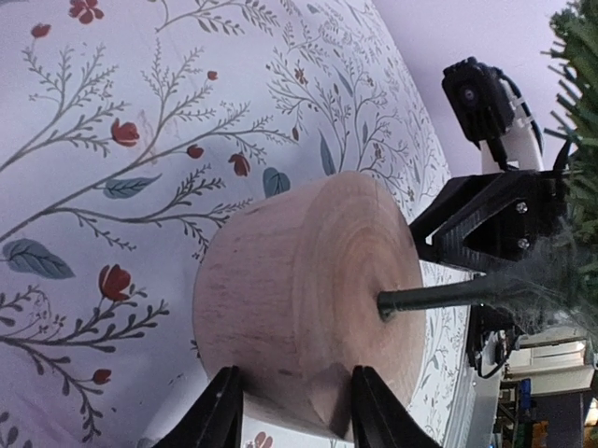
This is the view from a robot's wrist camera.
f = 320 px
Figure out whether point <112, 292> or point <381, 129> is nearer the camera.

Point <112, 292>

What's the depth of point <108, 369> in this frame?

~3.2 inches

what is distance of point <259, 105> to the camera

~6.4 inches

Taking depth into account, what's the distance between point <34, 312> and point <112, 292>?

~1.1 inches

